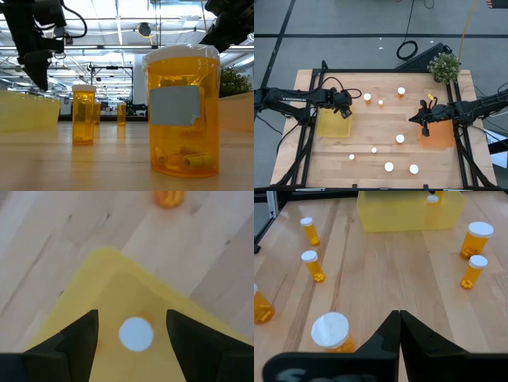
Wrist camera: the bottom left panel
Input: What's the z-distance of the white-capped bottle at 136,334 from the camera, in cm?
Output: The depth is 13.4 centimetres.
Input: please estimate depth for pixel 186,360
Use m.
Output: Approximately 0.083 metres.
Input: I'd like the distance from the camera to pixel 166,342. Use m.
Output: Somewhere near 0.191 metres.
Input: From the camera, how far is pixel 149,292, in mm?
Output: 197 millimetres or so.
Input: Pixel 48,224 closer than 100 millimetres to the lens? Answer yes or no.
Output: No.
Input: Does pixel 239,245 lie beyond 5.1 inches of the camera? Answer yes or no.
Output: Yes.
